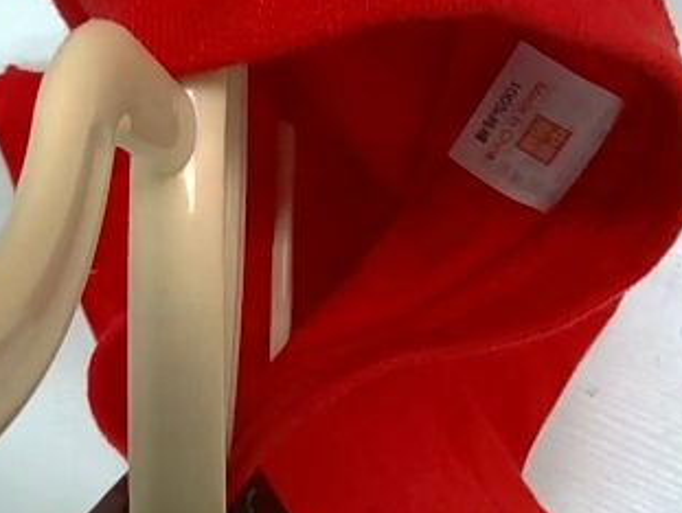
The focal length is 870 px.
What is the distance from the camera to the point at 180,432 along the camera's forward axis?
0.10 m

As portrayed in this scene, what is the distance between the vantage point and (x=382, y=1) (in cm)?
9.9

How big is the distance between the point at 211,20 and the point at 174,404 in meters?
0.04

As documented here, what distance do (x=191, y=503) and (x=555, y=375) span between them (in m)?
0.27

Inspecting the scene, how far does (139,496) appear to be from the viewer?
101 mm

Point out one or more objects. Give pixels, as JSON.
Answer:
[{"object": "hanger", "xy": [178, 382]}]

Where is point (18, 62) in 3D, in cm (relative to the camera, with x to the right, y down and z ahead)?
(-18.0, -10.9, 48.1)

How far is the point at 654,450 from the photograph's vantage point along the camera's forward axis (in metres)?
0.36

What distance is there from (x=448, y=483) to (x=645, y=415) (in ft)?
0.31

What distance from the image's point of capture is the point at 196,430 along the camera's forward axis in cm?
10.2

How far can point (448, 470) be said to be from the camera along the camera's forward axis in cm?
31.9

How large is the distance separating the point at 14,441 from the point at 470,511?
0.26m

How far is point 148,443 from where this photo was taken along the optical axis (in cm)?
10.0

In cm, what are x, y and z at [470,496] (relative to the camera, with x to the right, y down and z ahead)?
(4.8, 8.9, 32.1)

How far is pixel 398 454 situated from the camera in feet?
1.02
